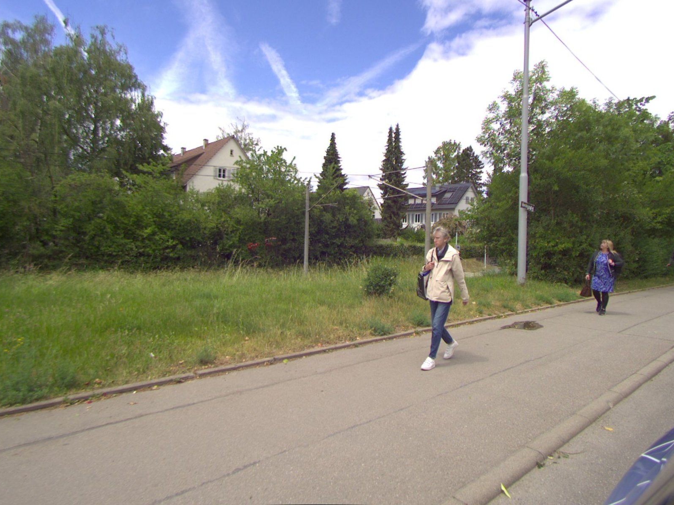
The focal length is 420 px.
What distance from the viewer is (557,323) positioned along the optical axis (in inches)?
324

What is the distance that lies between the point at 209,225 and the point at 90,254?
7500 mm

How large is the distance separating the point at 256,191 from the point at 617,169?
22.5m

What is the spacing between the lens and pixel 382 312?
7.60 metres

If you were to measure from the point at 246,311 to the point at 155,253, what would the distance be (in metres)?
23.0

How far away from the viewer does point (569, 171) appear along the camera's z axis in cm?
1328

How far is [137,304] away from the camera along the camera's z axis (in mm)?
6627

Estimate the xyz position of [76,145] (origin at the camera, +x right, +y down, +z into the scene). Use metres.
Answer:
(-20.32, -8.02, 31.70)

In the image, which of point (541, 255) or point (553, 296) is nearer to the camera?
point (553, 296)

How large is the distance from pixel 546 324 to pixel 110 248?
25382 mm

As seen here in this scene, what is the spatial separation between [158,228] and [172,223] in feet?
3.55

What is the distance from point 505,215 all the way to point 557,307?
8.89m

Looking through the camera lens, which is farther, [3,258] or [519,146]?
[3,258]

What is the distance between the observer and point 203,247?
29076 millimetres

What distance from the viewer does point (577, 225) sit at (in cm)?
1492

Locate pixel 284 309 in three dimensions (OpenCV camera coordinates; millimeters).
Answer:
(-881, 908, 6971)

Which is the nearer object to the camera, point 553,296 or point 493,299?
point 493,299

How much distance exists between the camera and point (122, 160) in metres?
32.8

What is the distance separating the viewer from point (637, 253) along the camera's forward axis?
1864 cm

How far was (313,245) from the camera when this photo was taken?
34417 millimetres

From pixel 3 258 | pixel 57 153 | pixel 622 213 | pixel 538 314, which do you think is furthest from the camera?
pixel 57 153

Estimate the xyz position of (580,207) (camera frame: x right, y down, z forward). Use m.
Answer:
(8.51, -1.52, 15.03)

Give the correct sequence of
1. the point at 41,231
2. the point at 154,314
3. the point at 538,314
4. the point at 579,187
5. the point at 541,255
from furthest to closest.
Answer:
1. the point at 41,231
2. the point at 541,255
3. the point at 579,187
4. the point at 538,314
5. the point at 154,314
